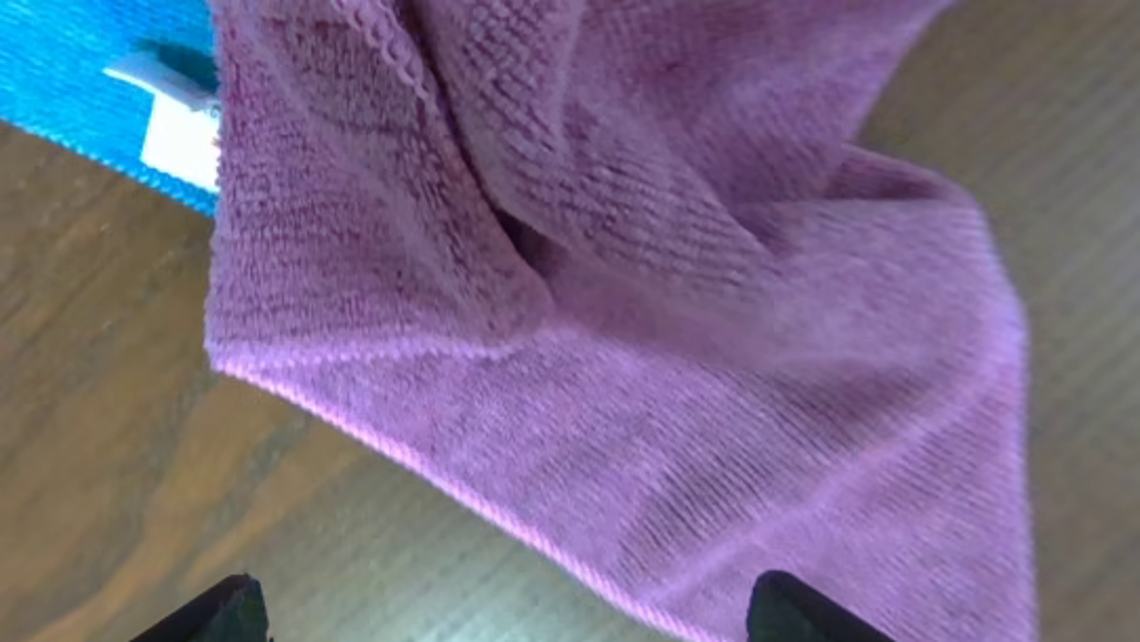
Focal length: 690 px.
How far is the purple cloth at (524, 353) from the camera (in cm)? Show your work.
Real size ≈ 16.2 cm
Edge pixels: (211, 353), (1023, 353)
Size in the image = 1023 - 211 = 812 px
Distance = focal length · real size / size in the image = 690 · 16.2 / 812 = 13.8 cm
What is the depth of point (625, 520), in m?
0.157
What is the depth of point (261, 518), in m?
0.165
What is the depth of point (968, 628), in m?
0.153
